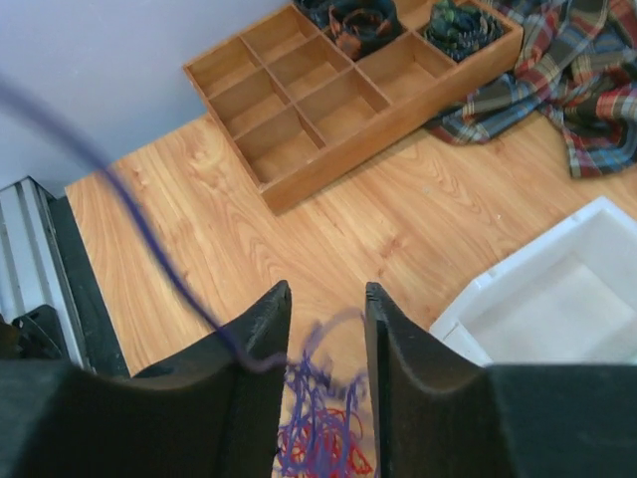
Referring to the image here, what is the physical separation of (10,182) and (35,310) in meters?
0.217

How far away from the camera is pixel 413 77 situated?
0.530 meters

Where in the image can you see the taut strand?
(127,199)

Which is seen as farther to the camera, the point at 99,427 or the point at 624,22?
the point at 624,22

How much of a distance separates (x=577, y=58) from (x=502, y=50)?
10.4cm

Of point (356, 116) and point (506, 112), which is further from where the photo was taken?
point (356, 116)

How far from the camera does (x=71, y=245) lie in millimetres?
530

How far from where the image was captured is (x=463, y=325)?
37.2 centimetres

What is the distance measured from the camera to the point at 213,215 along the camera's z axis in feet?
1.657

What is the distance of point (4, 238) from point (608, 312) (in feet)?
2.203

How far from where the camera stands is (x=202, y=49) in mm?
584

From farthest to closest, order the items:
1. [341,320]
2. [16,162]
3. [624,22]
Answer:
[16,162]
[624,22]
[341,320]

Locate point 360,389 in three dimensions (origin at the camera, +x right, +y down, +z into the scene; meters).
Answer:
(0.038, 0.133, 0.377)

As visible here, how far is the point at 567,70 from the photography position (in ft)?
1.620

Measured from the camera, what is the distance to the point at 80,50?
0.513 m

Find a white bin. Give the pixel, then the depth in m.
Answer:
(585,289), 0.384 m

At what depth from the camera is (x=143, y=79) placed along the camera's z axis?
0.573 meters

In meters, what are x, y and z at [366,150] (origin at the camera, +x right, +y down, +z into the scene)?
(0.055, -0.100, 0.481)

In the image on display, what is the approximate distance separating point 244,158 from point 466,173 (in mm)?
248
